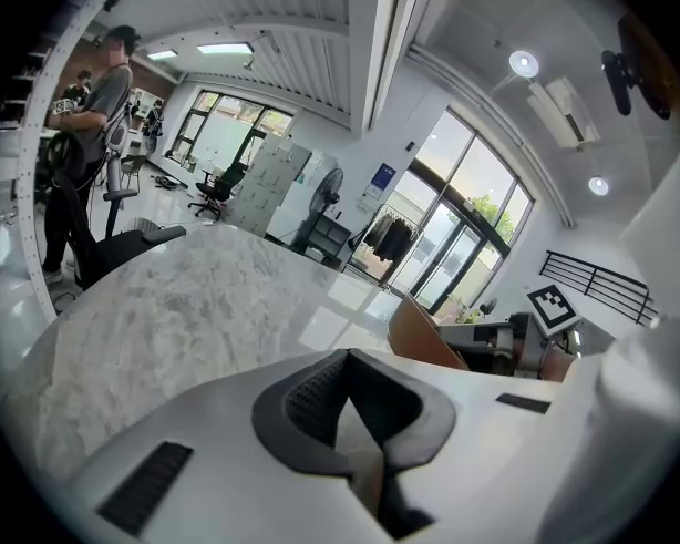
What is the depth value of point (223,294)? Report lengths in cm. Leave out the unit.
21.0
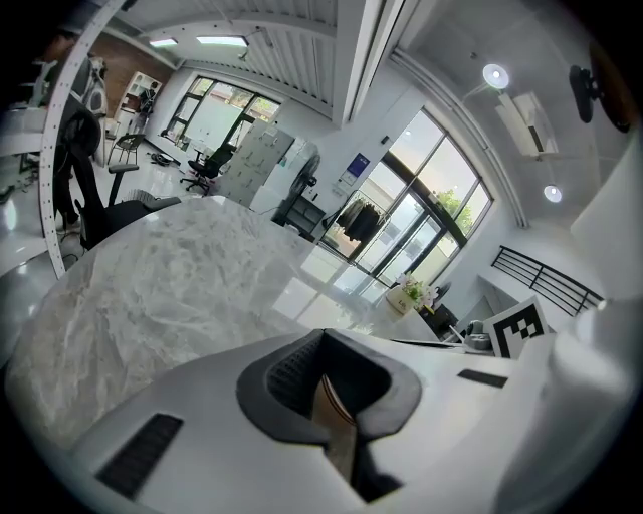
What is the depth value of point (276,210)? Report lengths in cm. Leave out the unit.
273.9
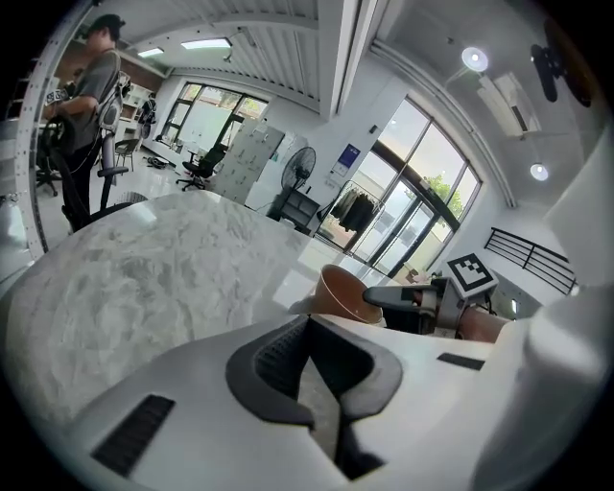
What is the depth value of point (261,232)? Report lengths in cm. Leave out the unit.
32.0
